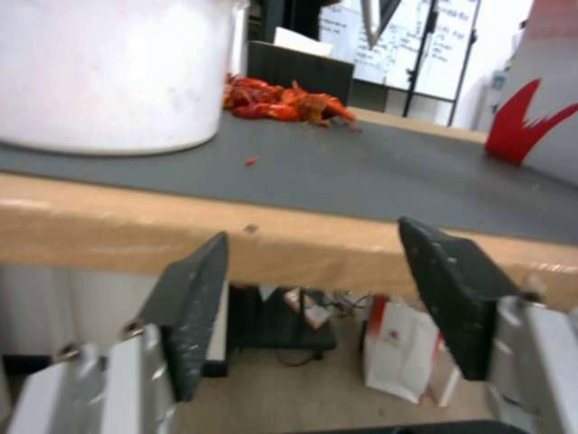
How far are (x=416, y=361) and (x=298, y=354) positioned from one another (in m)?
0.433

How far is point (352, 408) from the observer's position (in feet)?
3.333

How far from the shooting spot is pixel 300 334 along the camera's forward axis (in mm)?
1150

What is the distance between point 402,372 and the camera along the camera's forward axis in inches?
41.29

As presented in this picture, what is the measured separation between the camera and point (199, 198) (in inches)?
6.89

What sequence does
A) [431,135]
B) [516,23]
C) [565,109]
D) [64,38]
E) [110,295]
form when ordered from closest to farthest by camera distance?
[64,38], [565,109], [431,135], [110,295], [516,23]

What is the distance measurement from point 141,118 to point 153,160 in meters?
0.023

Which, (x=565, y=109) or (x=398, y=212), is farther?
(x=565, y=109)

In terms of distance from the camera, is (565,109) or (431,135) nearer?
(565,109)

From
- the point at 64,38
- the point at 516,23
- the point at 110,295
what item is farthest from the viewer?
the point at 516,23

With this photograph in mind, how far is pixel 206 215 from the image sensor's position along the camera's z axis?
161 millimetres

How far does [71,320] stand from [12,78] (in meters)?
0.880

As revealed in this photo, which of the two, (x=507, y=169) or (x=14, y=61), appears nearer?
(x=14, y=61)

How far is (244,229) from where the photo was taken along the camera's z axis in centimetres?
15.6

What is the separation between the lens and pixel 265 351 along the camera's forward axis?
1.142 metres

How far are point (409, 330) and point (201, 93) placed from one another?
988 mm

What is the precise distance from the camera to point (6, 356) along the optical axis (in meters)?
0.923

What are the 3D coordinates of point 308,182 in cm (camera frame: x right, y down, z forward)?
(1.5, -2.0, 22.4)

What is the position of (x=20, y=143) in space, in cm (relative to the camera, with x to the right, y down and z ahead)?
(-16.9, -3.5, 18.0)

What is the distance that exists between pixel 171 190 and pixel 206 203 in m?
0.023

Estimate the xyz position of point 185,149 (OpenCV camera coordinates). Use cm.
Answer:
(-8.4, -4.2, 23.6)

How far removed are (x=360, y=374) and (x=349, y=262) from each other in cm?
109.2

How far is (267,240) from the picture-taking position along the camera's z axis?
0.157m
